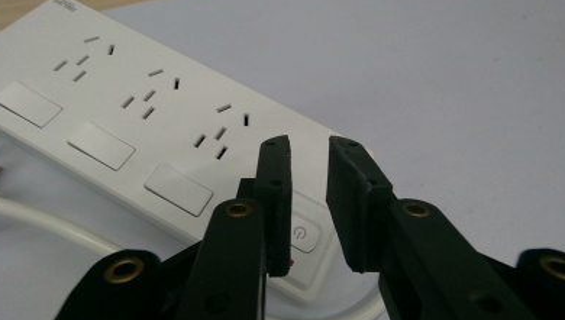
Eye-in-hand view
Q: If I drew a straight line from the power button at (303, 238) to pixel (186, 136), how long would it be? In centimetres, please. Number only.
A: 7.7
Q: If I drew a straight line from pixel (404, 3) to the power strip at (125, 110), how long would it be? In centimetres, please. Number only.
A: 23.5
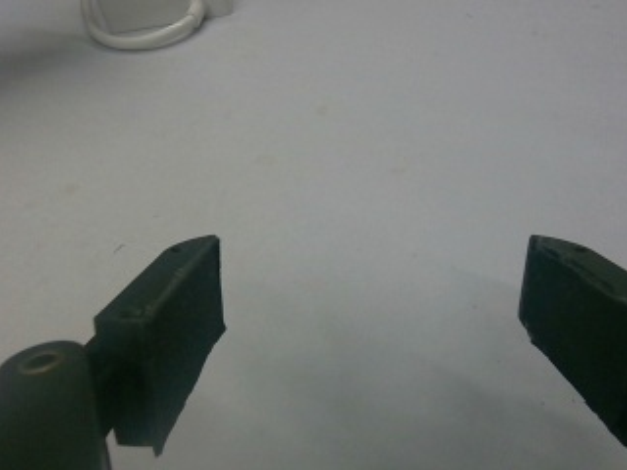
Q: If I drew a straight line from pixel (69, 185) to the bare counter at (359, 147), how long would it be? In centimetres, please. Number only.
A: 13.2
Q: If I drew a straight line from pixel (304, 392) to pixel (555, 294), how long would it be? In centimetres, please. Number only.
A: 7.0
